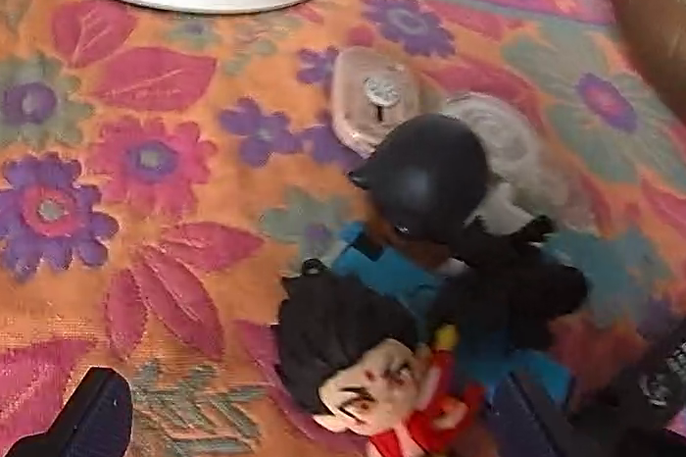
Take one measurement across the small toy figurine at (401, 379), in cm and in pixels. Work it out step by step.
Real size ≈ 3.5 cm
Opposite edges: (340, 431), (455, 335)
Apparent size = sqrt((455 - 340)^2 + (431 - 335)^2) = 150 px
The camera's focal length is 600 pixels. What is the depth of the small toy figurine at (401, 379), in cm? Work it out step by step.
Depth = focal length * real size / apparent size = 600 * 3.5 / 150 = 14.0 cm
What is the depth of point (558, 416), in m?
0.095
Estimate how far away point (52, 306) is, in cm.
14.5
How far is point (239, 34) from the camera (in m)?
0.242
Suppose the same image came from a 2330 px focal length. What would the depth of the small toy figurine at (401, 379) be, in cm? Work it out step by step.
Depth = focal length * real size / apparent size = 2330 * 3.5 / 150 = 54.4 cm
